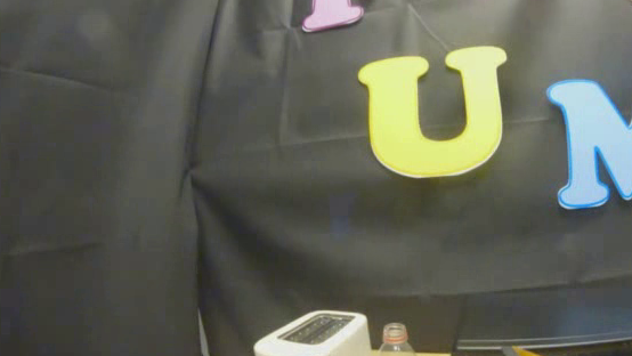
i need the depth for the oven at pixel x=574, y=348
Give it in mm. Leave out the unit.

310

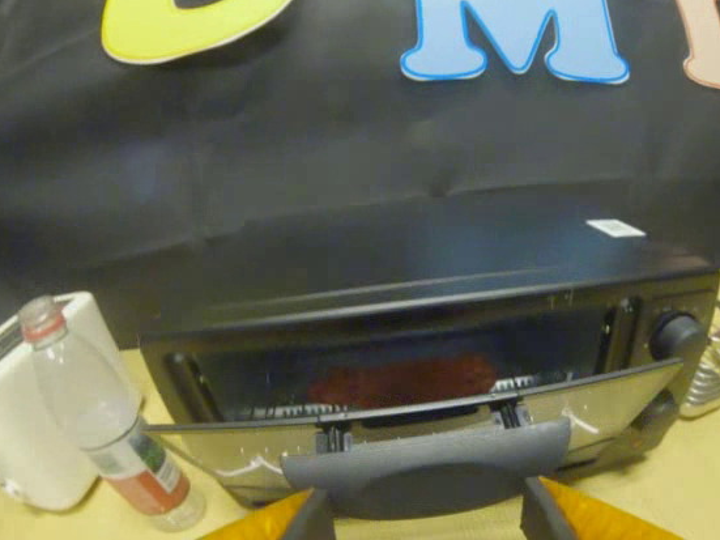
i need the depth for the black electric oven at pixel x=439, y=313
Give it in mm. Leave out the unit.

201

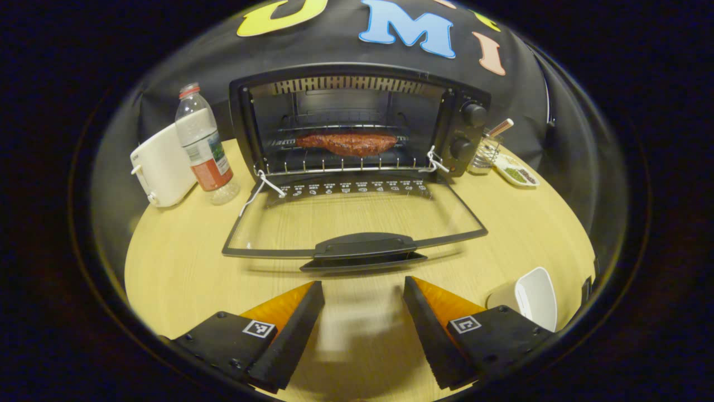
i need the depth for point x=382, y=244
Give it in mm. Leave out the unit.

150

